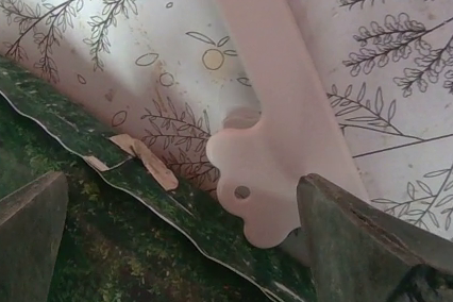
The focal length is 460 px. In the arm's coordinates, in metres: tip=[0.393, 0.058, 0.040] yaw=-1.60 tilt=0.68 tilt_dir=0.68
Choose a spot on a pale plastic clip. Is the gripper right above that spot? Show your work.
Pale plastic clip: pixel (271, 132)
Going straight down, the gripper lands at: (209, 157)
Error right in the picture ≈ 0.021 m
Error up in the picture ≈ 0.012 m
Picture right, in the arm's axes = (cos(yaw), sin(yaw)) = (cos(-1.60), sin(-1.60)) = (-0.029, -1.000)
Picture up, in the arm's axes = (-sin(yaw), cos(yaw)) = (1.000, -0.029)
Move = error right × picture right + error up × picture up = 0.021 × (-0.029, -1.000) + 0.012 × (1.000, -0.029) = (0.011, -0.021) m
Target = tip + move = (0.393, 0.058) + (0.011, -0.021) = (0.404, 0.037) m
Distance to move = √(0.011² + (-0.021)²) = 0.024 m
Lined up (within 0.02 m)? 0.024 ≥ 0.02, so no
